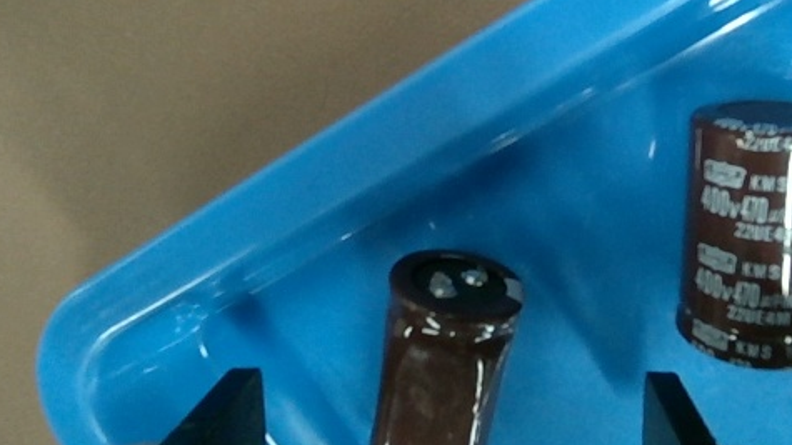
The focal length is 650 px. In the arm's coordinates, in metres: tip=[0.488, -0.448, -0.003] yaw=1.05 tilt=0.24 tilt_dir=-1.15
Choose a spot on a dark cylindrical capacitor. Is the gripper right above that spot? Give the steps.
Dark cylindrical capacitor: at (772, 162)
Going straight down, the gripper lands at: (453, 409)
Error right in the image ≈ 0.063 m
Error up in the image ≈ 0.074 m
Image right, in the arm's axes = (cos(yaw), sin(yaw)) = (cos(1.05), sin(1.05)) = (0.498, 0.867)
Image up, in the arm's axes = (-sin(yaw), cos(yaw)) = (-0.867, 0.498)
Move = error right · image right + error up · image up = 0.063 · (0.498, 0.867) + 0.074 · (-0.867, 0.498) = (-0.033, 0.091) m
Goal = tip + move = (0.488, -0.448) + (-0.033, 0.091) = (0.455, -0.357) m
Distance to move = √((-0.033)² + 0.091²) = 0.097 m
Lined up (within 0.02 m)? 0.097 ≥ 0.02, so no
